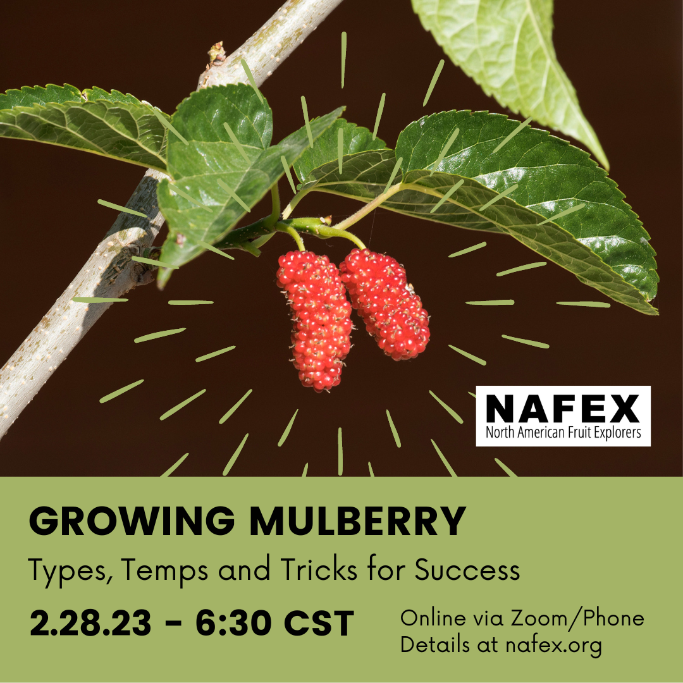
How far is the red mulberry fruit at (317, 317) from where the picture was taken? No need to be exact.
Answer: About 0.16m from the camera.
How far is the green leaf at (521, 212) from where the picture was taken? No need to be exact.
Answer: About 0.16m from the camera.
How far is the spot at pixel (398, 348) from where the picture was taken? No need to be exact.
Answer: About 0.17m from the camera.
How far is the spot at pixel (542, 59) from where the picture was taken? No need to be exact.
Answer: About 0.11m from the camera.
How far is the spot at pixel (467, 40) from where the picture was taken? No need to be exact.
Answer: About 0.12m from the camera.
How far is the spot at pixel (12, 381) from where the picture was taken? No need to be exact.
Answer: About 0.18m from the camera.
